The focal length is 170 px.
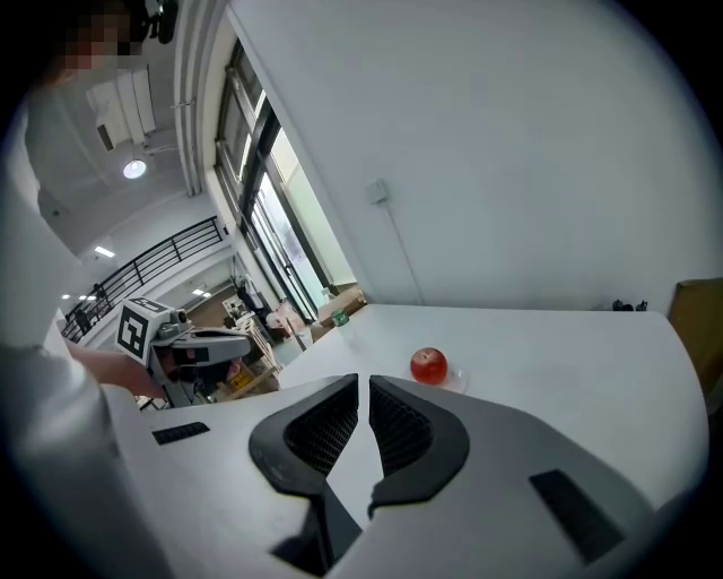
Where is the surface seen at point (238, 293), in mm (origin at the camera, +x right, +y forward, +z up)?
(-2631, 3201, -77)

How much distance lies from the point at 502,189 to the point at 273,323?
10.859 ft

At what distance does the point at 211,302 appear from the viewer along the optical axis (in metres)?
3.353

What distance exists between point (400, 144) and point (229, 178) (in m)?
3.758

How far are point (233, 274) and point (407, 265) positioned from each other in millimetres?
4526

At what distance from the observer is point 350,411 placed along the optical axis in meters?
0.093

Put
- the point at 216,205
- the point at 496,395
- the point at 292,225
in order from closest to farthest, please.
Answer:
1. the point at 496,395
2. the point at 292,225
3. the point at 216,205

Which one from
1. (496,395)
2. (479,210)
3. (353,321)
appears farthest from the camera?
(353,321)

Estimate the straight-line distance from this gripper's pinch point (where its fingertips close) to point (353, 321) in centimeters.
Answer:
69.1

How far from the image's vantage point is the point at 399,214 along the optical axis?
62.9cm

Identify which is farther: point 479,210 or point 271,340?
point 271,340

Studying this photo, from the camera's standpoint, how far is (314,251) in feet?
5.610

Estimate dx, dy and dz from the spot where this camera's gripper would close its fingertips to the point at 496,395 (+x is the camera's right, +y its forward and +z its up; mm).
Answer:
(249, 123, -136)

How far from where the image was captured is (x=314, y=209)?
1403 millimetres

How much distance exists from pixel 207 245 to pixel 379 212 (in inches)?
188.44

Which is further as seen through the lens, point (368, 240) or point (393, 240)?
point (368, 240)

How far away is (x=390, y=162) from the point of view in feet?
1.755

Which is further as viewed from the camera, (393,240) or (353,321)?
(353,321)

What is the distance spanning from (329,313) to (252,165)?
6.892ft

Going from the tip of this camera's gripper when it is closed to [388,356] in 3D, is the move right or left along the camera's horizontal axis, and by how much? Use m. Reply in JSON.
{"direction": "right", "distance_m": 0.083}

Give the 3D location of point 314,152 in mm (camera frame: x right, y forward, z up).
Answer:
(-239, 714, 701)

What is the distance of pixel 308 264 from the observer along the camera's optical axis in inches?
74.24

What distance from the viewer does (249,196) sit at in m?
2.091

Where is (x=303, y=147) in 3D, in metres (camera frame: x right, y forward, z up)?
(-0.307, 0.720, 0.750)

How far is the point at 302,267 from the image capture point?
6.743ft

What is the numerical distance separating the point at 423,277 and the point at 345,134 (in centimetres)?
69.7

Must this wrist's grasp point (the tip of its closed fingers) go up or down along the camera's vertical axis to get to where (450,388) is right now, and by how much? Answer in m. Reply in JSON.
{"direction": "down", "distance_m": 0.147}
